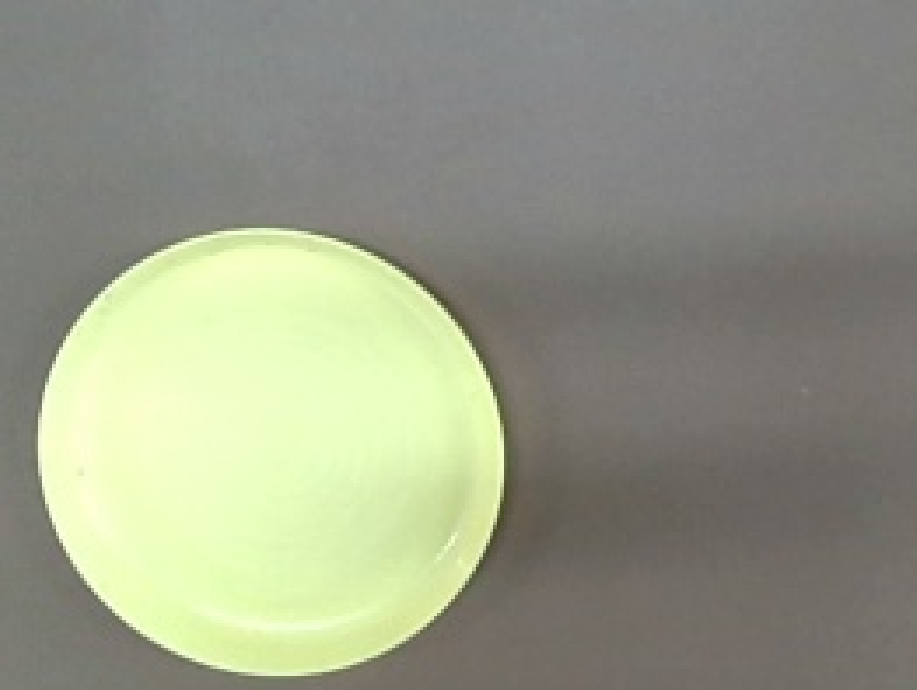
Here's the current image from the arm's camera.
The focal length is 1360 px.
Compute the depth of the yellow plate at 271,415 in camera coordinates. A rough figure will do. 55 cm
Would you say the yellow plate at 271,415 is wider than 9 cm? Yep
